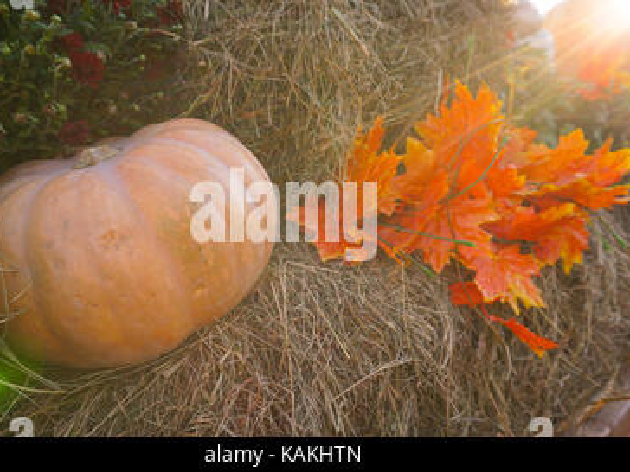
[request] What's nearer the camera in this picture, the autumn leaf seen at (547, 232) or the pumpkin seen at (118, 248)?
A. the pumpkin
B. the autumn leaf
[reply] A. the pumpkin
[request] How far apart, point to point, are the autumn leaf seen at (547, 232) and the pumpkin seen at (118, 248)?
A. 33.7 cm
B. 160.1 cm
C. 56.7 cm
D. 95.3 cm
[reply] C. 56.7 cm
